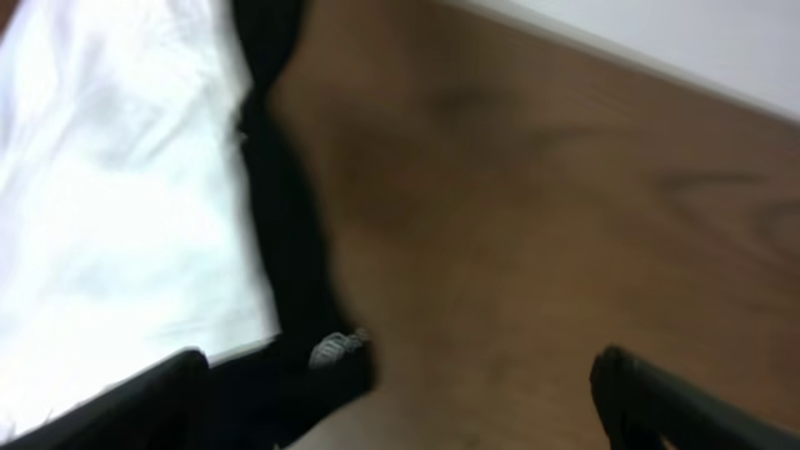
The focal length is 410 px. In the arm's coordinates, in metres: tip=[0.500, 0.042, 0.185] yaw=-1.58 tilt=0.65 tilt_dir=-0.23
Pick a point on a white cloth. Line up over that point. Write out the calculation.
White cloth: pixel (113, 188)
Where the gripper would land: (356, 322)
Offset right in the image ≈ -0.152 m
Offset up in the image ≈ 0.082 m
Image right, in the arm's axes = (cos(yaw), sin(yaw)) = (cos(-1.58), sin(-1.58)) = (-0.009, -1.000)
Image up, in the arm's axes = (-sin(yaw), cos(yaw)) = (1.000, -0.009)
Move = offset right · image right + offset up · image up = -0.152 · (-0.009, -1.000) + 0.082 · (1.000, -0.009) = (0.083, 0.151) m
Goal = tip + move = (0.500, 0.042) + (0.083, 0.151) = (0.583, 0.193) m
Distance to move = √(0.083² + 0.151²) = 0.172 m
Already lined up (within 0.02 m)? 0.172 ≥ 0.02, so no
